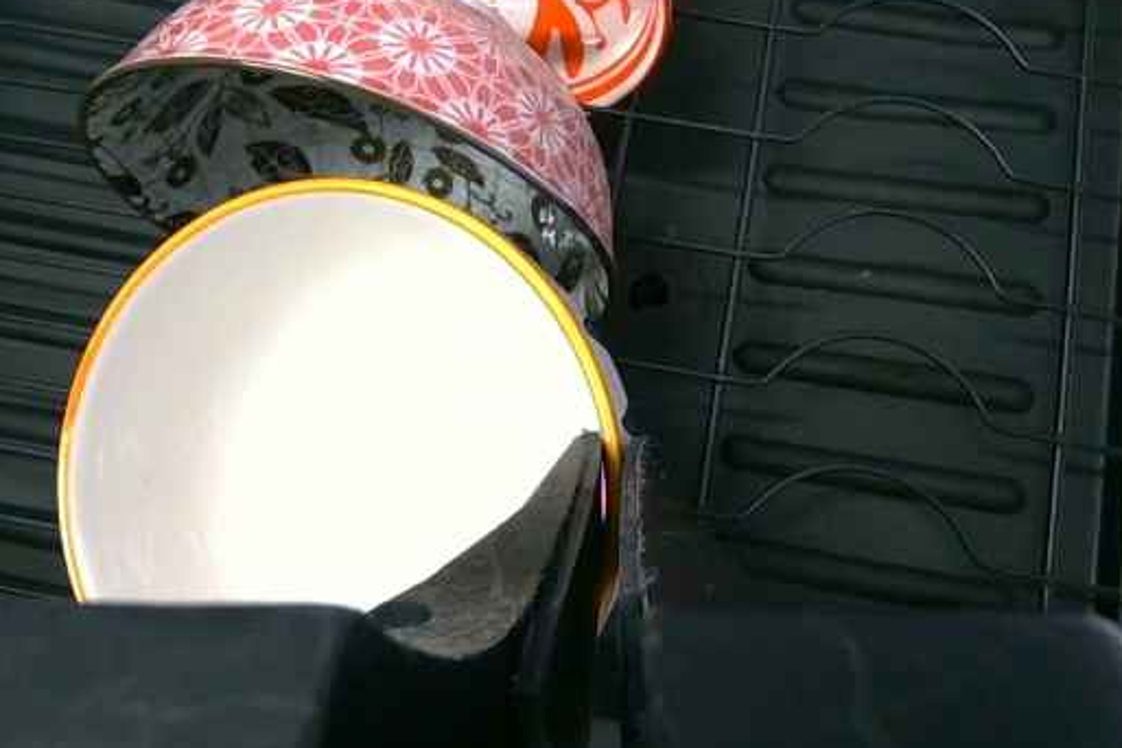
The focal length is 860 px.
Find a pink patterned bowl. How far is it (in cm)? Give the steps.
Position in the image: (392, 49)
Opposite edges: (95, 81), (591, 131)
Apparent span = √((591 - 95)² + (131 - 81)²) = 499 px
True span ≈ 9.2 cm
Distance = focal length · true span / apparent span = 860 · 9.2 / 499 = 15.9 cm
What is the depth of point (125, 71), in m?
0.15
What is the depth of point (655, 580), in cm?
8.6
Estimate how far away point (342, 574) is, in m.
0.17
